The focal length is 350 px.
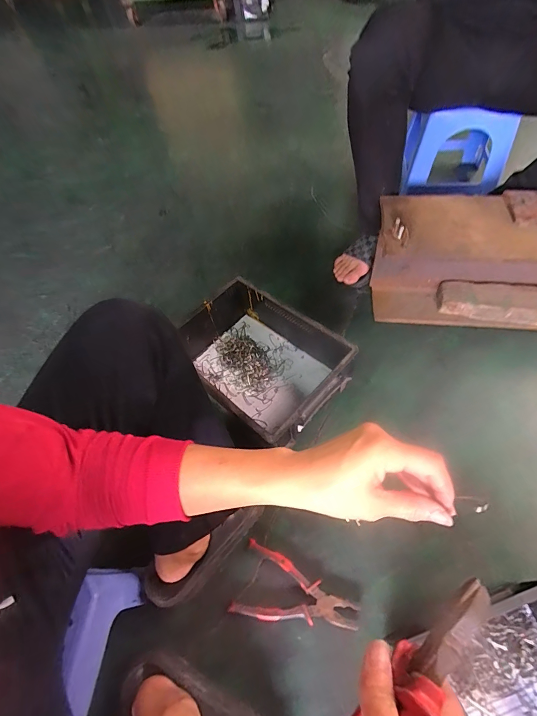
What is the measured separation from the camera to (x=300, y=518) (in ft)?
2.033

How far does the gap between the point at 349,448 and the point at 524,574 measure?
52.8cm

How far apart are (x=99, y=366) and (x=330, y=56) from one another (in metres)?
2.343

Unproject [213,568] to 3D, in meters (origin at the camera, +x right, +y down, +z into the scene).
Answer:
(-0.089, 0.339, 0.562)

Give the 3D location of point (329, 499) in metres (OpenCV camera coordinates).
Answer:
(0.046, 0.107, 0.263)

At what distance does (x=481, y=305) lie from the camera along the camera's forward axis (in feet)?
2.555

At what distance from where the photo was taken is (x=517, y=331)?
813mm

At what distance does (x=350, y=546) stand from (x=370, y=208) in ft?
2.441

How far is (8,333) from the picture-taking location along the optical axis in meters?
0.910

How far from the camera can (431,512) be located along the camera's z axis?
0.253 metres

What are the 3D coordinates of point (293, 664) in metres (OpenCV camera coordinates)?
(0.037, 0.454, 0.518)

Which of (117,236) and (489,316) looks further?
(117,236)

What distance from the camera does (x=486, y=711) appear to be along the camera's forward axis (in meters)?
0.470

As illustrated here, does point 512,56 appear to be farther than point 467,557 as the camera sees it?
Yes

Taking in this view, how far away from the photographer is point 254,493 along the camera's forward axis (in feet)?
0.912

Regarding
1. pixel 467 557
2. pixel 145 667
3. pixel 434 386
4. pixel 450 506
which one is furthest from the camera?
pixel 434 386

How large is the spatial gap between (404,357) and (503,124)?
0.667 metres

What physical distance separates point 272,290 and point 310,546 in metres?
0.652

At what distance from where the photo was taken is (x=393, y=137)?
2.411 ft

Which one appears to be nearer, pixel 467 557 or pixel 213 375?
pixel 467 557

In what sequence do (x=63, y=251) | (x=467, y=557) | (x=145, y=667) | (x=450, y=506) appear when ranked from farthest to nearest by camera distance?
1. (x=63, y=251)
2. (x=467, y=557)
3. (x=145, y=667)
4. (x=450, y=506)

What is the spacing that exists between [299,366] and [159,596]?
0.486 metres

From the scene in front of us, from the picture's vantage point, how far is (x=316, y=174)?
4.390ft
